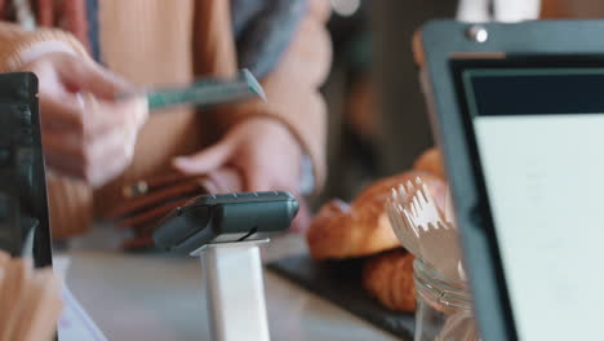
> Taking depth into account, what's the distance between the croissant at pixel (362, 221) and the black device on counter at pixel (226, 220)?
A. 32 cm
B. 49 cm
C. 21 cm
C
> Which is at a greater distance from the camera, the croissant at pixel (362, 221) or the black device on counter at pixel (226, 220)?
A. the black device on counter
B. the croissant
B
